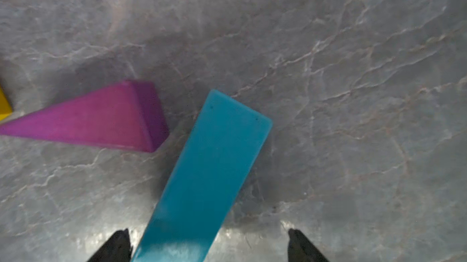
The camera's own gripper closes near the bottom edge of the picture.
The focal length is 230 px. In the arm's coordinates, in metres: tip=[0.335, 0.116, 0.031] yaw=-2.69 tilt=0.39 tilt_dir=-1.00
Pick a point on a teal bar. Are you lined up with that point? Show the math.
Teal bar: pixel (231, 130)
Spot straight below the gripper: (204, 247)
Offset right in the picture ≈ 0.009 m
Offset up in the picture ≈ 0.047 m
Picture right, in the arm's axes = (cos(yaw), sin(yaw)) = (cos(-2.69), sin(-2.69)) = (-0.900, -0.436)
Picture up, in the arm's axes = (-sin(yaw), cos(yaw)) = (0.436, -0.900)
Move = offset right × picture right + offset up × picture up = 0.009 × (-0.900, -0.436) + 0.047 × (0.436, -0.900) = (0.012, -0.046) m
Target = tip + move = (0.335, 0.116) + (0.012, -0.046) = (0.347, 0.070) m
Length of the move = √(0.012² + (-0.046)²) = 0.048 m
Lined up (within 0.02 m)? 0.048 ≥ 0.02, so no
